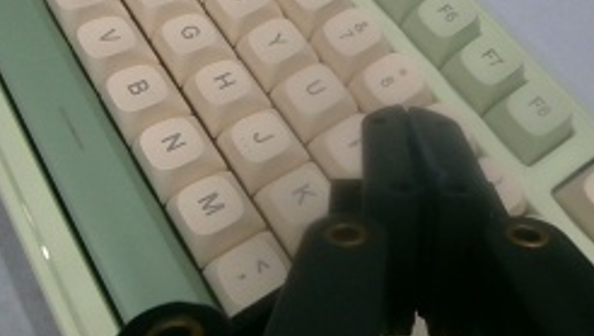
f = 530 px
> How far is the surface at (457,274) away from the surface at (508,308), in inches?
0.5
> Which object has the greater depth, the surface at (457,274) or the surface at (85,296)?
surface at (85,296)
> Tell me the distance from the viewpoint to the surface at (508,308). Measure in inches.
2.5
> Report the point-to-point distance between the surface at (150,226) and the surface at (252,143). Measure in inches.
1.2
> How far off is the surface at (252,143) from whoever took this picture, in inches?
5.2
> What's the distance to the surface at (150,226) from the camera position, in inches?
4.8
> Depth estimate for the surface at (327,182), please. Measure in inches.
5.0
